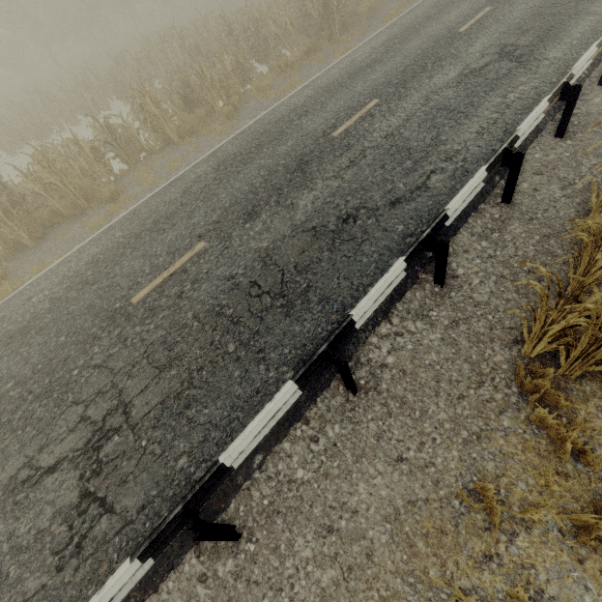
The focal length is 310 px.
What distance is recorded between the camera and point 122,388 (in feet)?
15.2

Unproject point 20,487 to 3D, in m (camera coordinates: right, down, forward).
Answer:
(-3.71, 2.47, 4.11)

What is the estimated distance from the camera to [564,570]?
256 centimetres

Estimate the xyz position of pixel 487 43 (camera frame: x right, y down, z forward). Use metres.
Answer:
(4.96, -6.87, 8.20)

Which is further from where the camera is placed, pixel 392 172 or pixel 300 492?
pixel 392 172

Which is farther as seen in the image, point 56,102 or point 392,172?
point 56,102

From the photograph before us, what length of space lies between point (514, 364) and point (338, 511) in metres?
2.58

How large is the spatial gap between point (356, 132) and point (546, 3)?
7358 mm

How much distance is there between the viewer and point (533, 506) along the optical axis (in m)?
2.84

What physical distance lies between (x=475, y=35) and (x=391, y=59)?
2283 millimetres

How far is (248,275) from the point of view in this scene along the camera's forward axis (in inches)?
211

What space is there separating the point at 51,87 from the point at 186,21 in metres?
12.5

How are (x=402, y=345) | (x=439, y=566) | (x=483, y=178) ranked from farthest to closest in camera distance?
(x=483, y=178), (x=402, y=345), (x=439, y=566)

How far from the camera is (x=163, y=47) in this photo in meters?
16.0

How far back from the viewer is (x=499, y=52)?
7.73 meters

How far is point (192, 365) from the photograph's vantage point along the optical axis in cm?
456

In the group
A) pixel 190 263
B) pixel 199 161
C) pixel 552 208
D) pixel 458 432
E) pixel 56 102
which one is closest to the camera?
pixel 458 432

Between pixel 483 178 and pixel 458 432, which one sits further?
pixel 483 178

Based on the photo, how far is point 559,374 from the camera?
3395 mm

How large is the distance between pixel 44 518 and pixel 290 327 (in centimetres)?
382

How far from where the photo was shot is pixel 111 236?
7.66 meters

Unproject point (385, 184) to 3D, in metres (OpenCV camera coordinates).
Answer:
(1.60, -2.23, 5.88)
